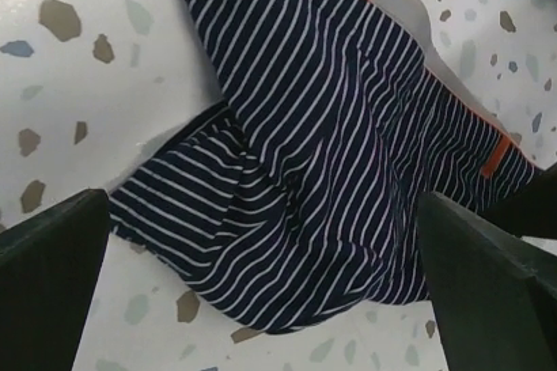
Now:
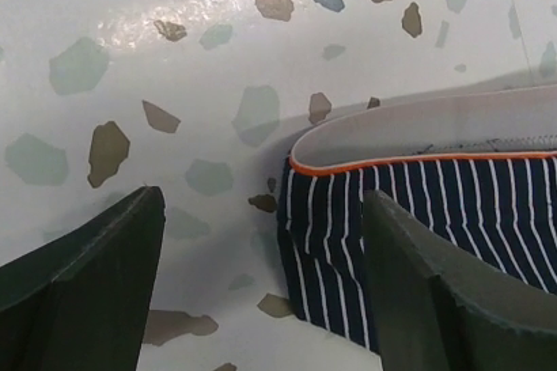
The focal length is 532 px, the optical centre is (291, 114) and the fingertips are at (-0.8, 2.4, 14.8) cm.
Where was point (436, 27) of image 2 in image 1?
[128, 50]
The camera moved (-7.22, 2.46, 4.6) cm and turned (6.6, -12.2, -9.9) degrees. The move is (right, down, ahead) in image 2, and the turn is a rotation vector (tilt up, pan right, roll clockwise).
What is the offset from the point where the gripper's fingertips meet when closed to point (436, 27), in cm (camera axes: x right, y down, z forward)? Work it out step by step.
Match in image 1: (128, 50)
Lens distortion: small
With the camera's turn undone = (128, 50) rotated by (-6.6, 12.2, 9.9) degrees = (254, 97)
Parallax in x = 254 - 436 = -182 px
Pixels from centre = 254 - 291 = -37 px
Depth = (focal length * move right - pixels from centre * move ahead) / parallax = (532 * (-7.22) - (-37) * 4.6) / (-182) = (-3841.04 - (-170.2)) / (-182) = -3670.84 / (-182) = 20.2 cm
Right of the camera = (x - centre x) * depth / focal length = (436 - 291) * 20.2 / 532 = 5.5 cm
Down from the camera = (y - centre y) * depth / focal length = (27 - 114) * 20.2 / 532 = -3.3 cm
From the fingertips = (right, down, depth) - fingertips = (5.5, -3.3, 20.2) - (-0.8, 2.4, 14.8) = (6.3, -5.7, 5.4) cm
Between the fingers? no
